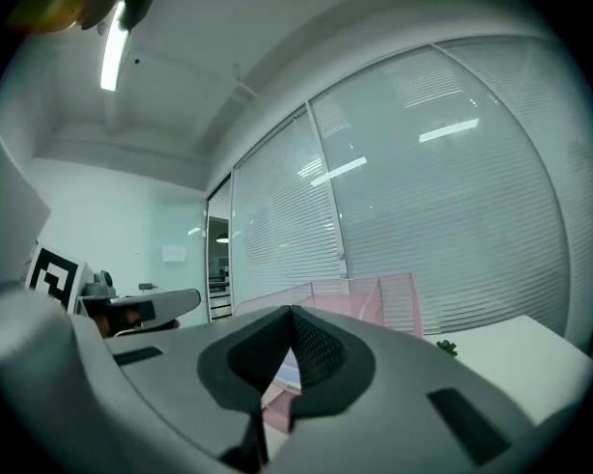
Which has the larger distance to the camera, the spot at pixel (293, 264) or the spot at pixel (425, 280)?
the spot at pixel (293, 264)

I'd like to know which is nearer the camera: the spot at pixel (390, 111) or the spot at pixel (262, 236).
the spot at pixel (390, 111)

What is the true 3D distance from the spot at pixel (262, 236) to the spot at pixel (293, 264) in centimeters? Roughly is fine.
37 centimeters

